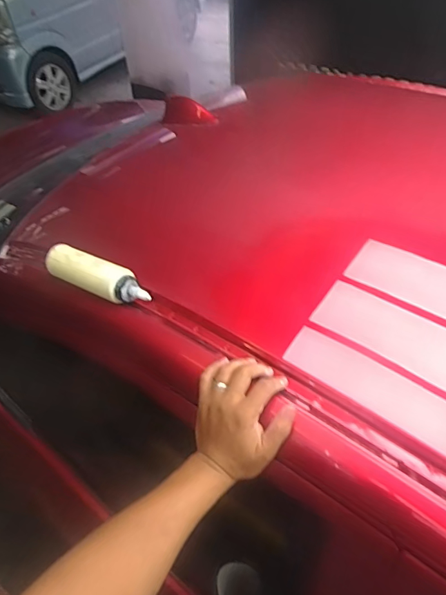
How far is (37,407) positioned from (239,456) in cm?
140.3

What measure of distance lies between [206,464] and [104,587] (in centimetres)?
16.3

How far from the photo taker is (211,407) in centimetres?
51.7

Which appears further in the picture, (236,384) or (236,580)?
(236,580)

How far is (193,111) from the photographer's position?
3.422ft

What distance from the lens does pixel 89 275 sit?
2.143 ft

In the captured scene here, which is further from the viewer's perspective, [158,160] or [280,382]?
[158,160]

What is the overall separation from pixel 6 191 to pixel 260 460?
1.329m

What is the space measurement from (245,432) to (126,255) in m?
0.687

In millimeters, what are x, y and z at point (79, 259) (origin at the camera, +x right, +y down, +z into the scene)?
(-226, -60, 672)

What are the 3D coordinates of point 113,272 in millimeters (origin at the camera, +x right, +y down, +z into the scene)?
(-164, -38, 633)

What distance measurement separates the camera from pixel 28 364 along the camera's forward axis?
1534 mm

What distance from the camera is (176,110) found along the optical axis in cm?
106.6

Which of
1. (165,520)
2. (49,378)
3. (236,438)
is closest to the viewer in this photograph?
(165,520)

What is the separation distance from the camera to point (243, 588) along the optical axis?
1.130 metres

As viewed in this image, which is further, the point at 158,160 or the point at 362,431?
the point at 158,160

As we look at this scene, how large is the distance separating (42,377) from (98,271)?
1.148 meters

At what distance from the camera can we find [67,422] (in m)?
1.763

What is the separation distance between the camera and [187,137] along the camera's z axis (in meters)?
1.025

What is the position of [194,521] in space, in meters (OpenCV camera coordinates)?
(-0.032, 0.252, 0.466)

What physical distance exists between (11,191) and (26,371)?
0.631 metres

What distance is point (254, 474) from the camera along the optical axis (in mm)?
497

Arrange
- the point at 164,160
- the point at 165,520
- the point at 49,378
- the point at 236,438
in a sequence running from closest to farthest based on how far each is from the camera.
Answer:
the point at 165,520 < the point at 236,438 < the point at 164,160 < the point at 49,378
